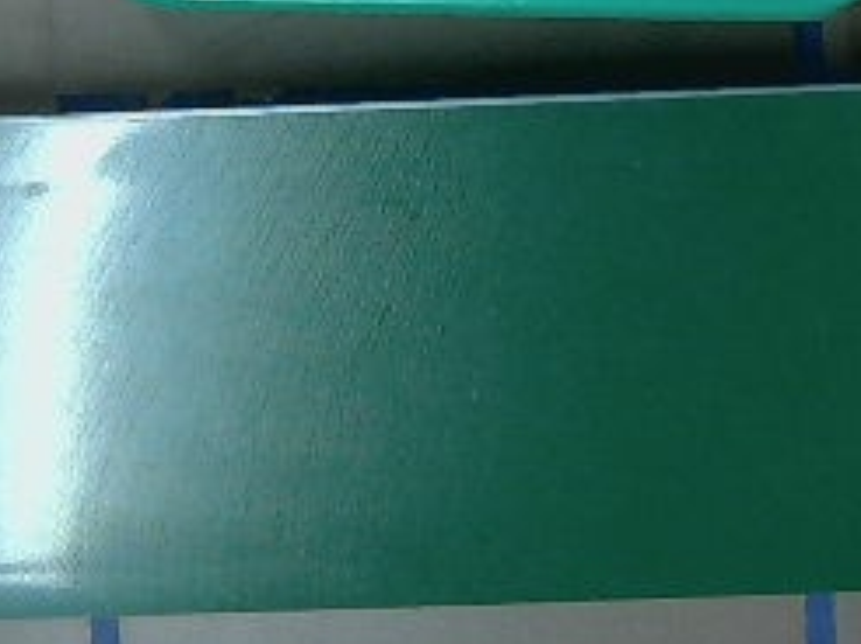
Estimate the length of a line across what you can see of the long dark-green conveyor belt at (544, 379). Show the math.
Actual span ≈ 14.7 cm
Edge pixels: (535, 101), (552, 598)
Apparent span = √((552 − 535)² + (598 − 101)²) = 497 px
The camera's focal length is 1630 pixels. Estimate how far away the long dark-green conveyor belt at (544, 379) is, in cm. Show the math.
Distance = focal length × actual span ÷ apparent span = 1630 × 14.7 ÷ 497 = 48.2 cm
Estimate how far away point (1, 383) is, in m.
0.48
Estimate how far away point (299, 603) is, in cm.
48.5
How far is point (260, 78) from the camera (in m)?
0.54
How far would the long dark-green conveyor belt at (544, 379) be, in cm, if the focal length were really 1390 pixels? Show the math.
Distance = focal length × actual span ÷ apparent span = 1390 × 14.7 ÷ 497 = 41.1 cm
